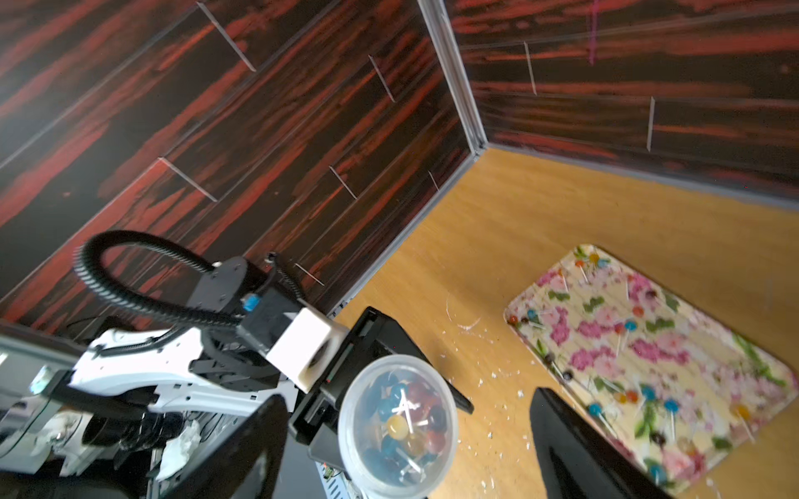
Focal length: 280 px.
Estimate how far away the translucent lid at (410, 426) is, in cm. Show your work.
Real size: about 5.6 cm
Edge pixels: (338, 426), (457, 426)
Size in the image = 457 - 338 = 119 px
Distance = focal length * real size / size in the image = 280 * 5.6 / 119 = 13.2 cm
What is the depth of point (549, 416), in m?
0.09
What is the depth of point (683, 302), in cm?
42.0
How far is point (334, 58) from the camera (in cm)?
60.7
